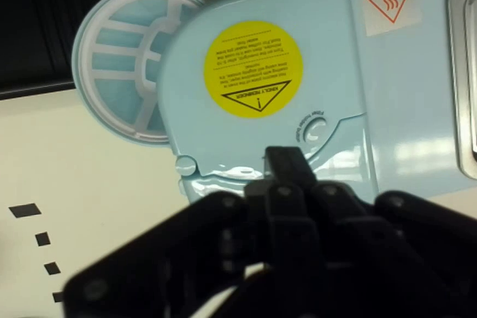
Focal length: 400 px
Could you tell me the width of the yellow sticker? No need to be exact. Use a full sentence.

Side to side, the width of the yellow sticker is about 0.07 metres.

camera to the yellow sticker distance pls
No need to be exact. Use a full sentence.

The distance from the camera to the yellow sticker is 0.26 metres.

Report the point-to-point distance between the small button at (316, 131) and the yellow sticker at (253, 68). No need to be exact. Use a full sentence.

The vector from the small button to the yellow sticker has a length of 0.06 metres.

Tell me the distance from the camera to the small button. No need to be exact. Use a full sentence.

From the lens, the small button is about 0.28 metres away.

